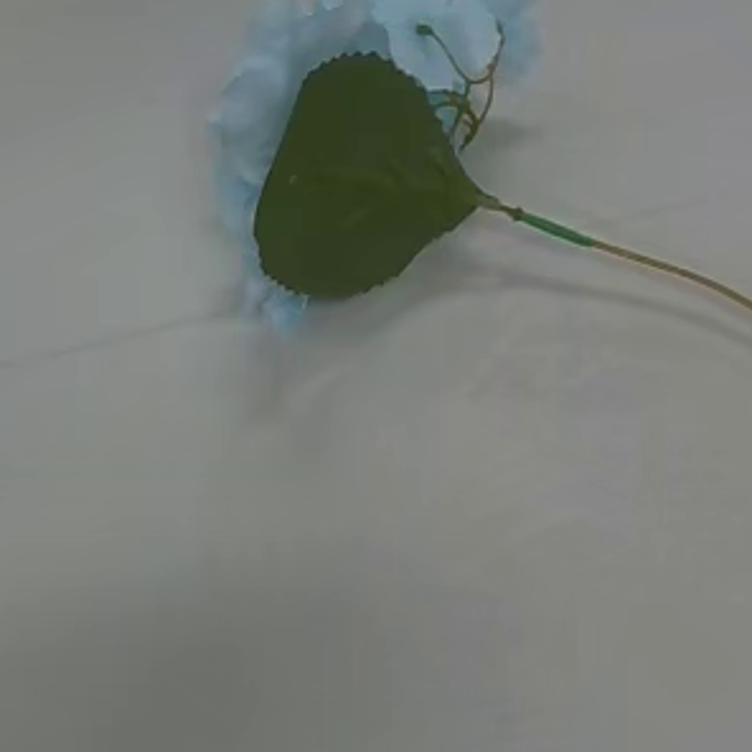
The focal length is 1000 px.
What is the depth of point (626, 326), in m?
0.394
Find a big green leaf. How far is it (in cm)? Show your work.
Pixel: (354, 179)
Endpoints: (255, 238), (438, 119)
Size in the image = √((438 − 255)² + (238 − 119)²) = 218 px
Real size ≈ 8.3 cm
Depth = focal length × real size ÷ size in the image = 1000 × 8.3 ÷ 218 = 38.1 cm
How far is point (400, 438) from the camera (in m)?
0.383
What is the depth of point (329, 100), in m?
0.366
